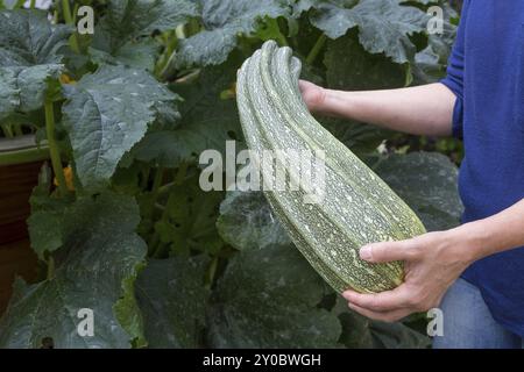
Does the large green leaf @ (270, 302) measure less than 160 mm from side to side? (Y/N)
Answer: N
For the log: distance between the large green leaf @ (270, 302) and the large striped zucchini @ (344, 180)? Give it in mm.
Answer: Around 460 mm
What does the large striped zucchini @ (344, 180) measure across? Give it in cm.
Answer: Around 13.5 cm
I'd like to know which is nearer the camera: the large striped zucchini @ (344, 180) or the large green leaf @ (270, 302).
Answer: The large striped zucchini
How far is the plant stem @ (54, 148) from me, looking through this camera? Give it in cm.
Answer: Around 175.9 cm
